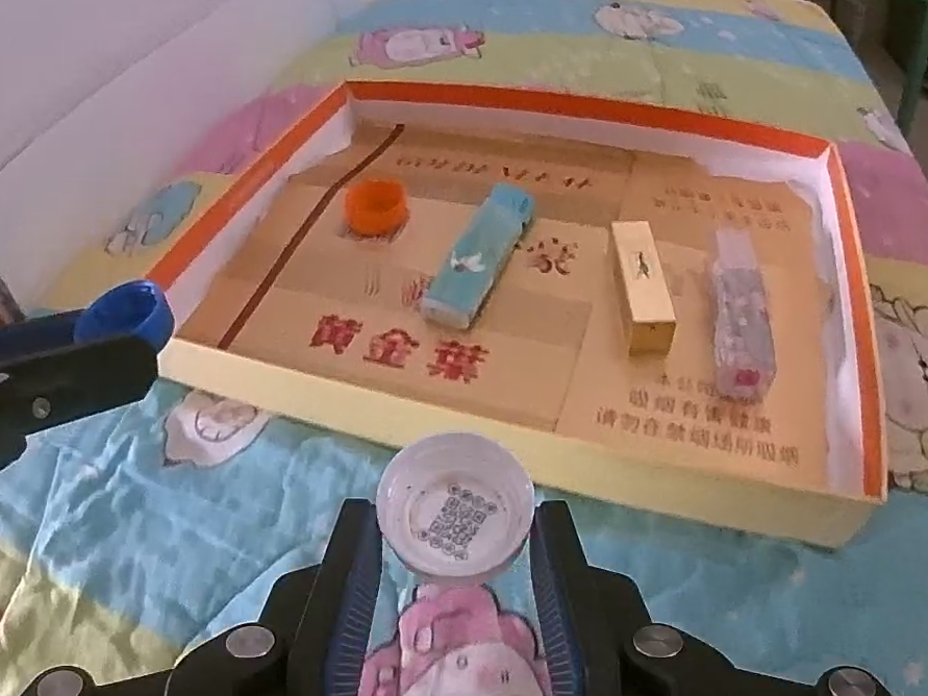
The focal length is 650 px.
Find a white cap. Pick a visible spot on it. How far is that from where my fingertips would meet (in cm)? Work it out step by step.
Where the fingertips would meet: pixel (466, 527), depth: about 12.9 cm
White cap: pixel (457, 501), depth: about 12.7 cm
Forward = object depth - fingertip depth = 12.7 - 12.9 = -0.2 cm
Right of the fingertips: about -0.2 cm
Down from the fingertips: about -0.6 cm
Straight-line distance = sqrt(forward^2 + right^2 + down^2) = sqrt((-0.2)^2 + (-0.2)^2 + (-0.6)^2) = 0.7 cm
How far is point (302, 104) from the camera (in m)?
0.44
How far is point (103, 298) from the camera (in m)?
0.18
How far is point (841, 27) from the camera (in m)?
1.65
